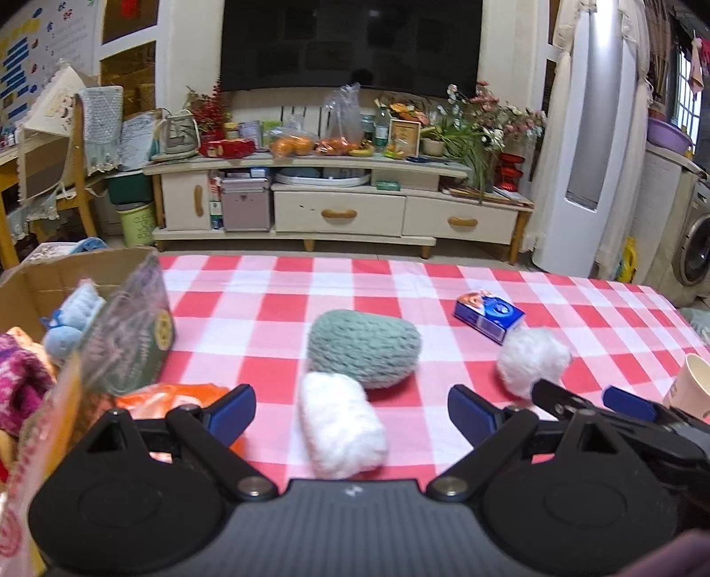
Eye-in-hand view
nearer the camera, pixel (x=334, y=138) or pixel (x=430, y=389) - Pixel (x=430, y=389)
nearer to lens (pixel (x=151, y=232) / pixel (x=471, y=361)) - Pixel (x=471, y=361)
foreground pick, pixel (x=443, y=72) vs pixel (x=104, y=285) - Pixel (x=104, y=285)
line length pixel (x=430, y=389) to pixel (x=443, y=72) - 145.9 cm
point-to-point distance pixel (x=104, y=285)–pixel (x=151, y=232) - 137.0 cm
